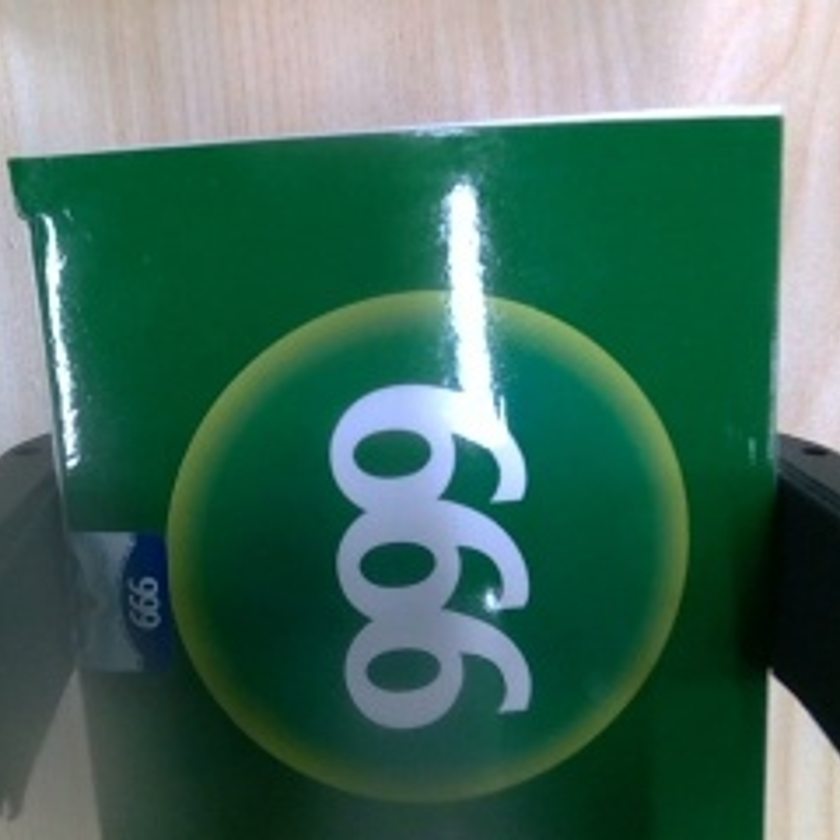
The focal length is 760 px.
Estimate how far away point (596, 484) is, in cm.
7.7
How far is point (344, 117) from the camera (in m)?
0.14
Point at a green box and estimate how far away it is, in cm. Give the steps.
Pixel: (414, 337)
Edges: (69, 499), (772, 474)
Size in the image = sqrt((772 - 69)^2 + (499 - 474)^2) = 703 px
Real size: about 7.4 cm
Depth = focal length * real size / size in the image = 760 * 7.4 / 703 = 8.0 cm
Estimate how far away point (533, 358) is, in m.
0.07
